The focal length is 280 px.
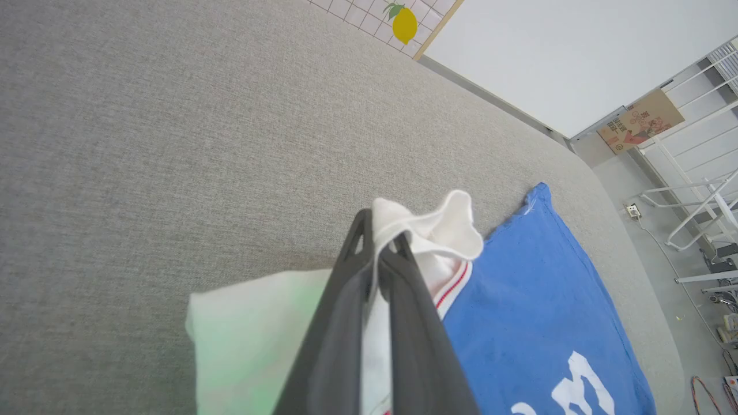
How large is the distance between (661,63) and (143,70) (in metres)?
1.687

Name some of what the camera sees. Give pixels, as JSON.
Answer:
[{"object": "garment", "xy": [537, 288]}, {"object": "white rack", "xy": [703, 189]}]

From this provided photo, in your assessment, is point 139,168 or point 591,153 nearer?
point 139,168

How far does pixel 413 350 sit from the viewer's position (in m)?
0.061

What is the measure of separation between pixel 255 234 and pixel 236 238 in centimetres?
1.0

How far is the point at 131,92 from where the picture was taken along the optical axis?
16.2cm

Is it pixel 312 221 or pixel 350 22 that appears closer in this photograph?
pixel 312 221

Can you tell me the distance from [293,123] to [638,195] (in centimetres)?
277.6

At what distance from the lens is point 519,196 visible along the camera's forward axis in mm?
344

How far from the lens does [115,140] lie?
14.7cm

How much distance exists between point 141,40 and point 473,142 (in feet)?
1.063

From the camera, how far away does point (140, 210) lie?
0.458ft

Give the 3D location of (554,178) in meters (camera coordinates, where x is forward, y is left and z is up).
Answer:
(0.438, -0.292, 0.031)

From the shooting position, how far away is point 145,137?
0.508 feet

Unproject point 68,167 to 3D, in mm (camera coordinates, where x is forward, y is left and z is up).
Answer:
(132, 144, 15)

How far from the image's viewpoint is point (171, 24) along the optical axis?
7.79 inches

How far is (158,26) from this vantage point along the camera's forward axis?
0.630ft

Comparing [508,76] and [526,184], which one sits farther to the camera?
[508,76]
